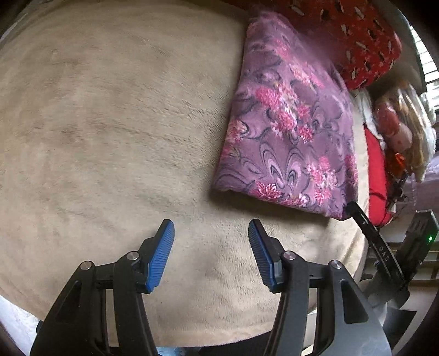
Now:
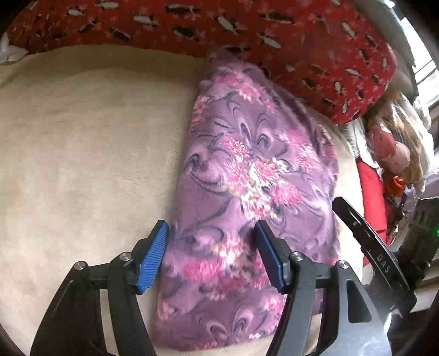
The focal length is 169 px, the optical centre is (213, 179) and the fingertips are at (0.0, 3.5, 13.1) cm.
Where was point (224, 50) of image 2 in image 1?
[262, 4]
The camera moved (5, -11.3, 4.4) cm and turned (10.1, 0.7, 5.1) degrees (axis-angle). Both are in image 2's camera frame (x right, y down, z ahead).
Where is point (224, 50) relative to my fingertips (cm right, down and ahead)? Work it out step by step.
In image 1: (262, 4)
Lens distortion: too large to triangulate
Depth by eye ≈ 17.7 cm
Right of the camera ≈ 1.4 cm
Down from the camera ≈ -17.2 cm
Offset = (right, down, depth) − fingertips = (1.4, -17.2, 17.7) − (0.0, 3.5, 13.1) = (1.4, -20.7, 4.6) cm
Between the fingers? no
